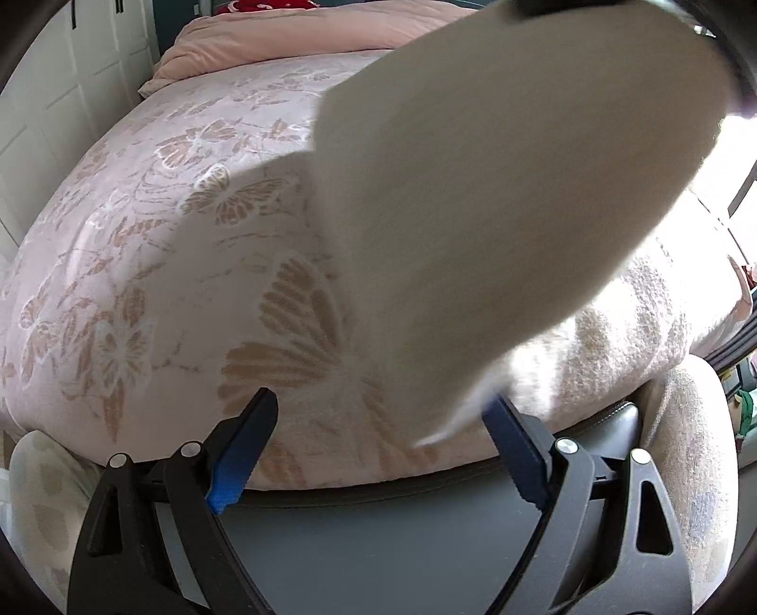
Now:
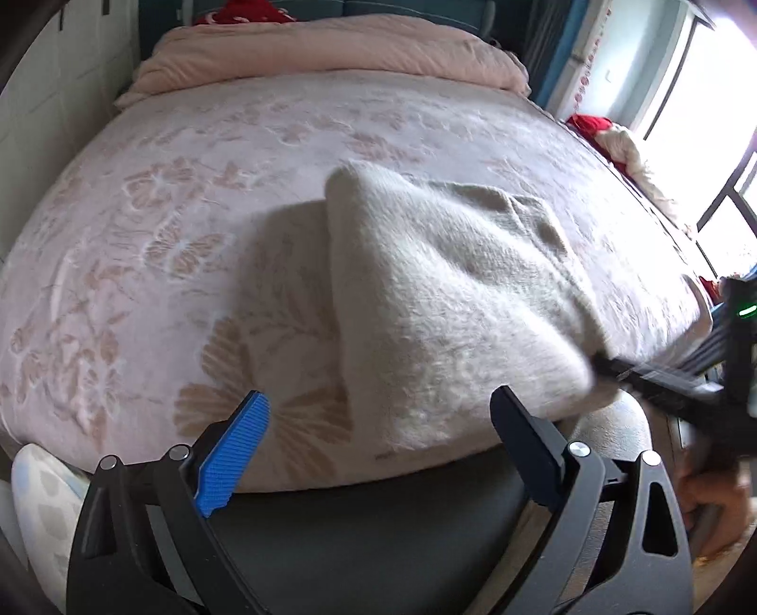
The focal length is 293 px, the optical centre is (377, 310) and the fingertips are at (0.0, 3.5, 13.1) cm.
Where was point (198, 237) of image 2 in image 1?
[249, 184]
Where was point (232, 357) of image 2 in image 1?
[302, 307]
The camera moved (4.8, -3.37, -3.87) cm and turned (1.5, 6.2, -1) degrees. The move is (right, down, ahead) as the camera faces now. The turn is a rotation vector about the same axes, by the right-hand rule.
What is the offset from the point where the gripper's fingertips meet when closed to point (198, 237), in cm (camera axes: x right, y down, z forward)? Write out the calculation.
Match in image 1: (249, 184)
Lens distortion: too large to triangulate
Depth by eye ≈ 25.2 cm
Right of the camera ≈ -18.2 cm
Down from the camera ≈ -7.4 cm
Offset = (right, down, depth) − fingertips = (-18.2, -7.4, 25.2) − (0.0, 3.5, 13.1) = (-18.2, -10.9, 12.1) cm
Between the fingers? no
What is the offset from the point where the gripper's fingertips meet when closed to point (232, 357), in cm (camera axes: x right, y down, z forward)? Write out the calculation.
Match in image 1: (302, 307)
Lens distortion: too large to triangulate
Depth by eye ≈ 19.7 cm
Right of the camera ≈ -10.7 cm
Down from the camera ≈ 3.5 cm
Offset = (right, down, depth) − fingertips = (-10.7, 3.5, 19.7) − (0.0, 3.5, 13.1) = (-10.7, 0.0, 6.6) cm
Between the fingers? no
